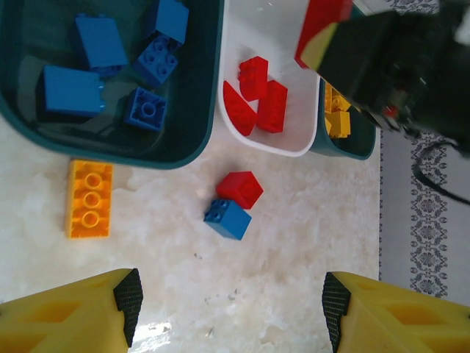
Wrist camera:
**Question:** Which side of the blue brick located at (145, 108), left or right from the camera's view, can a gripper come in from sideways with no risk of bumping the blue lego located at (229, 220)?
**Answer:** Left.

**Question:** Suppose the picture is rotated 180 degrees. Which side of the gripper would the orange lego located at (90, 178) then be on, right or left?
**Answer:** Right.

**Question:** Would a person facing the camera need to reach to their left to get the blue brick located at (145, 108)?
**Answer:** No.

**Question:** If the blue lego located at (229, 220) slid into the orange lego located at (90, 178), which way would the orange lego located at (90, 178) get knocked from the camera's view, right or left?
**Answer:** Left.

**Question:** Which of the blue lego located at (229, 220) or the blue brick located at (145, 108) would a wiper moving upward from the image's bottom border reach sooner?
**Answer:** The blue lego.

